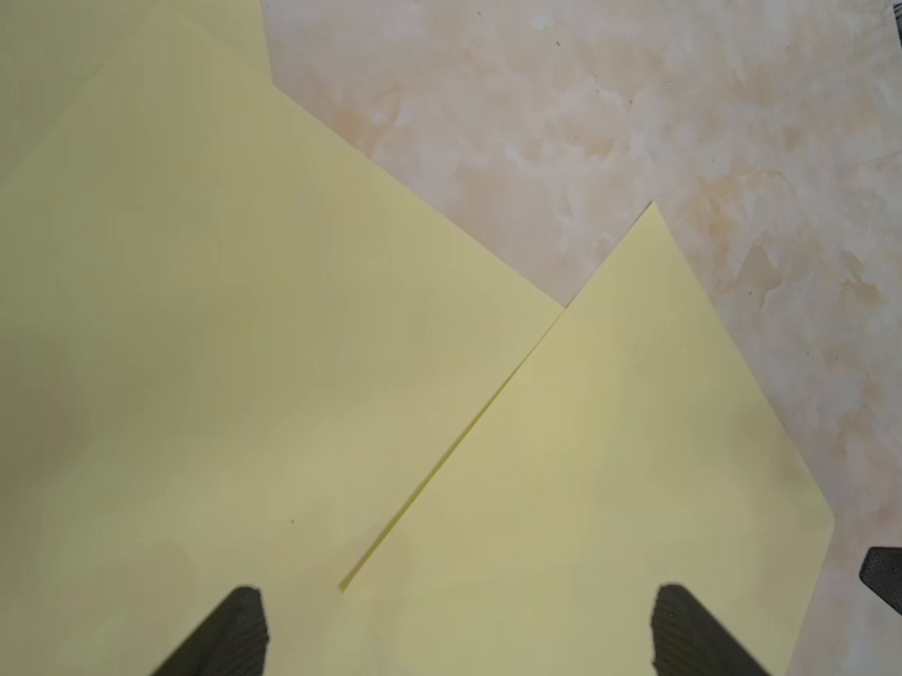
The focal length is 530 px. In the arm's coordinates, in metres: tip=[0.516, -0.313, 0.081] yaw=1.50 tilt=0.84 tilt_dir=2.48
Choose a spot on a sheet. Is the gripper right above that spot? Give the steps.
Sheet: pixel (206, 343)
Spot straight below the gripper: (343, 552)
Error right in the image ~ -0.040 m
Error up in the image ~ 0.053 m
Image right, in the arm's axes = (cos(yaw), sin(yaw)) = (cos(1.50), sin(1.50)) = (0.071, 0.997)
Image up, in the arm's axes = (-sin(yaw), cos(yaw)) = (-0.997, 0.071)
Move = error right * image right + error up * image up = -0.040 * (0.071, 0.997) + 0.053 * (-0.997, 0.071) = (-0.056, -0.036) m
Goal = tip + move = (0.516, -0.313) + (-0.056, -0.036) = (0.460, -0.349) m
Length of the move = sqrt((-0.056)**2 + (-0.036)**2) = 0.067 m
Lined up (within 0.02 m)? 0.067 >= 0.02, so no
